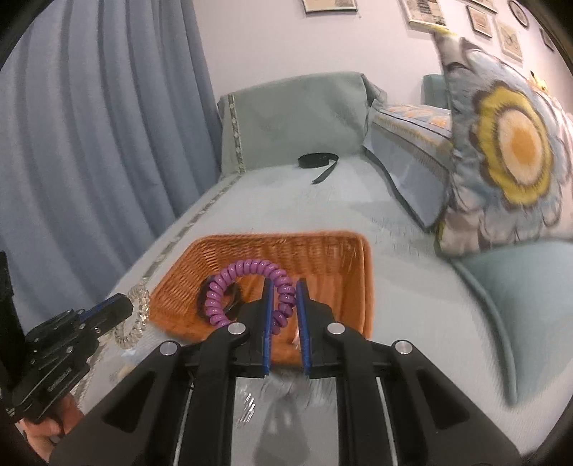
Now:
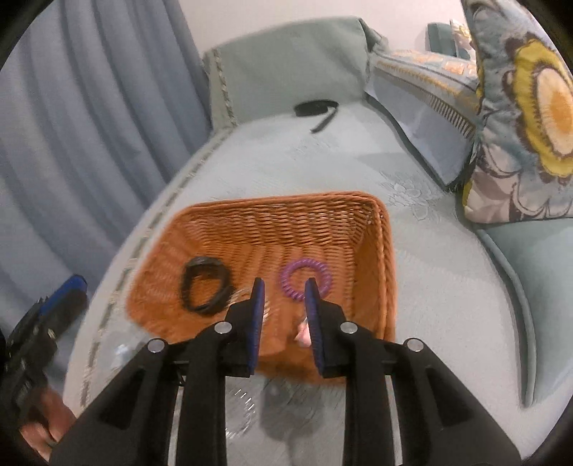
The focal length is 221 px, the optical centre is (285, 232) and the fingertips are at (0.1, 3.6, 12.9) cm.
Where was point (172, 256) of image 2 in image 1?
[187, 276]
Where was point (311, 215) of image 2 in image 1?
[309, 250]
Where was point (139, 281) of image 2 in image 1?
[158, 292]
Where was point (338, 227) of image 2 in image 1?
[330, 260]
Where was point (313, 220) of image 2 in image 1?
[310, 254]
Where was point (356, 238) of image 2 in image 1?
[344, 269]
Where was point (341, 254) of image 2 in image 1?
[333, 282]
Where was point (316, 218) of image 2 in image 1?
[313, 252]
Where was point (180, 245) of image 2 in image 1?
[196, 267]
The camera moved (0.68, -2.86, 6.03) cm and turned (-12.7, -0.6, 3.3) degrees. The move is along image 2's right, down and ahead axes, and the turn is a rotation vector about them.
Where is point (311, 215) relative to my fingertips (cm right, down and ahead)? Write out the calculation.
Match in image 1: (309, 250)
Lens distortion: small
Corrected for the turn = (309, 250) rotated by (12.7, 0.6, -3.3) degrees = (311, 199)
Shift in y = 199 - 215 = -16 px
Pixels from centre = 199 - 232 = -33 px
Depth = (focal length * move down - pixels from centre * move ahead) / shift = (221 * (-2.86) - (-33) * 6.03) / (-16) = (-632.06 - (-198.99)) / (-16) = -433.07 / (-16) = 27.1 cm
Right of the camera = (x - centre x) * depth / focal length = (311 - 285) * 27.1 / 221 = 3.2 cm
Down from the camera = (y - centre y) * depth / focal length = (215 - 232) * 27.1 / 221 = -2.1 cm
Offset = (right, down, depth) - fingertips = (3.2, -2.1, 27.1) - (0.1, 3.6, 12.9) = (3.1, -5.7, 14.2) cm
Between the fingers? no
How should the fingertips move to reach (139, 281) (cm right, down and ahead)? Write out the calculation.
Match in image 1: (158, 292)
Lens distortion: too large to triangulate
Estimated depth ≈ 23.5 cm
Right of the camera ≈ -19.0 cm
Down from the camera ≈ 6.3 cm
Offset = (right, down, depth) - fingertips = (-19.0, 6.3, 23.5) - (0.1, 3.6, 12.9) = (-19.1, 2.7, 10.6) cm
Between the fingers? no
